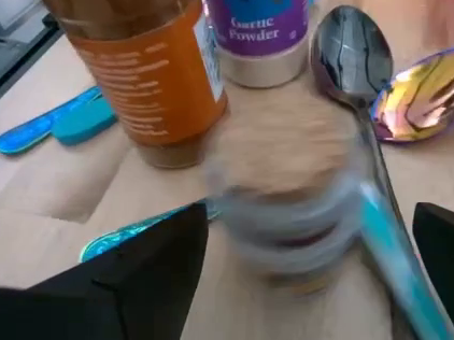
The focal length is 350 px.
Which way would you flick the garlic powder jar at pixel column 253, row 15, left or right from the camera's view, to widen its gap to the brown spice jar at pixel column 135, row 59?
right
Which side of the garlic powder jar at pixel column 253, row 15, left or right from the camera's view, can a gripper come in from sideways with no risk of bumping the brown spice jar at pixel column 135, row 59?
right
Measuring in pixels up from the bottom edge of the photo, is the brown spice jar at pixel column 135, row 59 at a lesser height than the blurred spice jar at pixel column 285, row 209?
no
